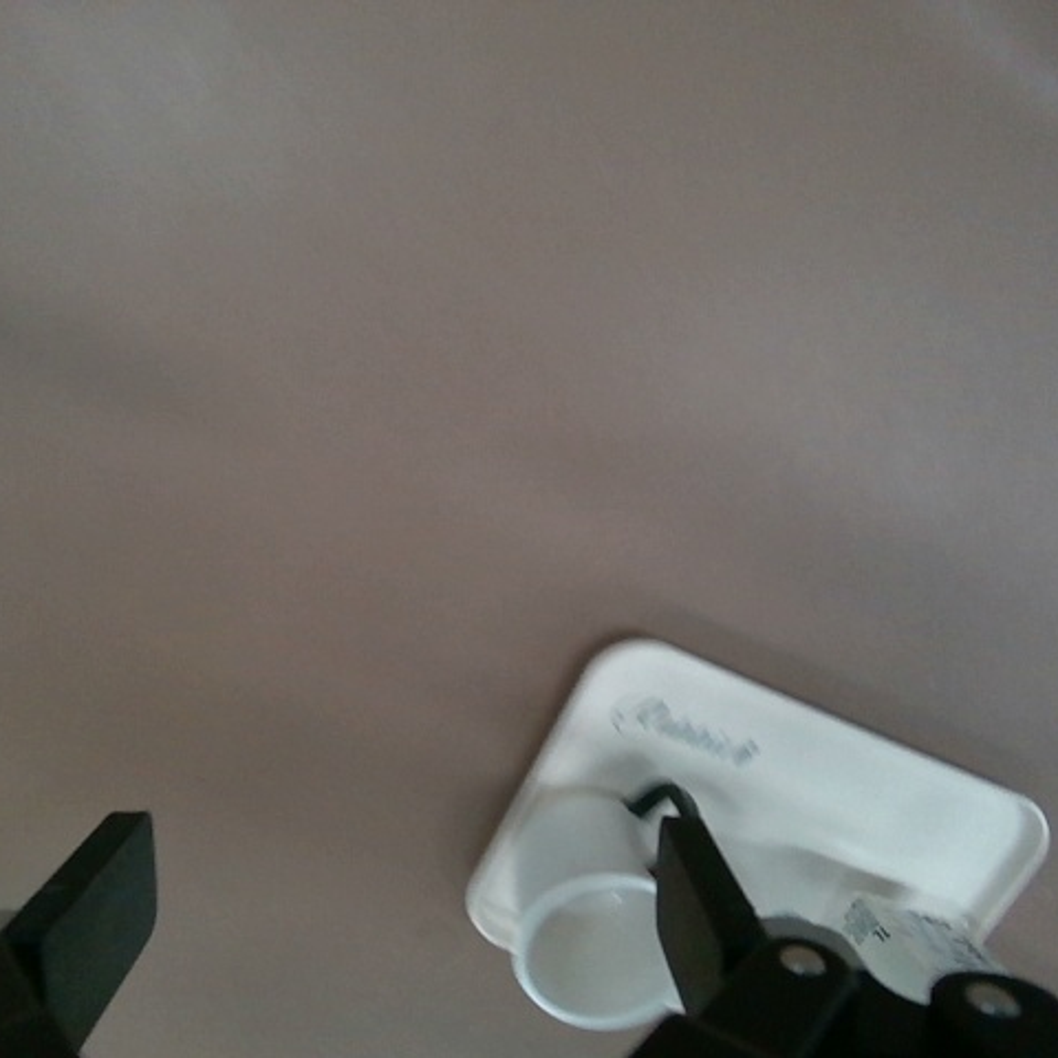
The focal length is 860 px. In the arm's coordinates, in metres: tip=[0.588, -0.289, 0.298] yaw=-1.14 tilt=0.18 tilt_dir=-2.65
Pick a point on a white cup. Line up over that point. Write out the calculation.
White cup: pixel (587, 953)
Spot straight below the gripper: (432, 505)
Error right in the picture ≈ 0.082 m
Error up in the picture ≈ -0.253 m
Picture right, in the arm's axes = (cos(yaw), sin(yaw)) = (cos(-1.14), sin(-1.14)) = (0.418, -0.909)
Picture up, in the arm's axes = (-sin(yaw), cos(yaw)) = (0.909, 0.418)
Move = error right × picture right + error up × picture up = 0.082 × (0.418, -0.909) + (-0.253) × (0.909, 0.418) = (-0.196, -0.180) m
Target = tip + move = (0.588, -0.289) + (-0.196, -0.180) = (0.392, -0.469) m
Length of the move = √((-0.196)² + (-0.180)²) = 0.266 m
Lined up before moving (within 0.02 m)? 0.266 ≥ 0.02, so no
